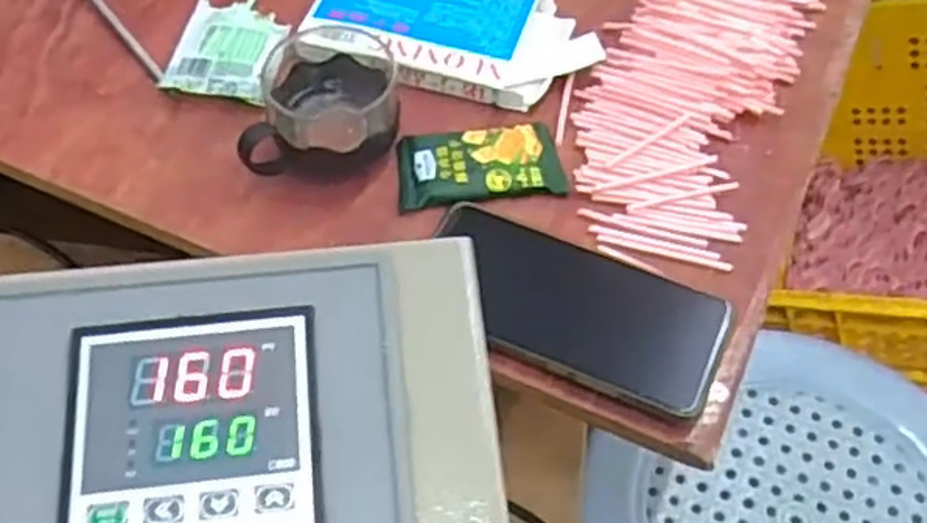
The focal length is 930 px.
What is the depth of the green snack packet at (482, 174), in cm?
53.7
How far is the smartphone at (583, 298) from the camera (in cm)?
49.2
